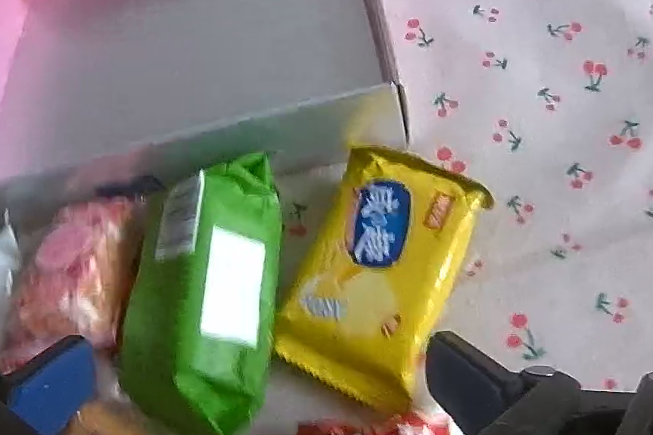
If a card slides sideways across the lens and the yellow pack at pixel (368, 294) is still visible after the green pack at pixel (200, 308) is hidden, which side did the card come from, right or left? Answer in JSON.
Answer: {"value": "left"}
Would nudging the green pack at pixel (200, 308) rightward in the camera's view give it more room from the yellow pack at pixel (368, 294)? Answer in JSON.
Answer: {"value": "no"}
